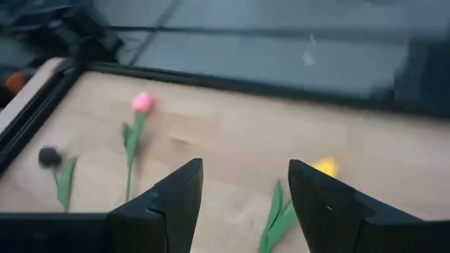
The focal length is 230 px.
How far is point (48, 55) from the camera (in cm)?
190.3
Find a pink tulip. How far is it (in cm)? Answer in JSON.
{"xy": [143, 102], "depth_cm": 42.9}
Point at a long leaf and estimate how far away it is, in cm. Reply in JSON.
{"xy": [65, 182], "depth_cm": 41.2}
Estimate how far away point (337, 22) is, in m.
1.580
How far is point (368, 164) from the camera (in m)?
0.287
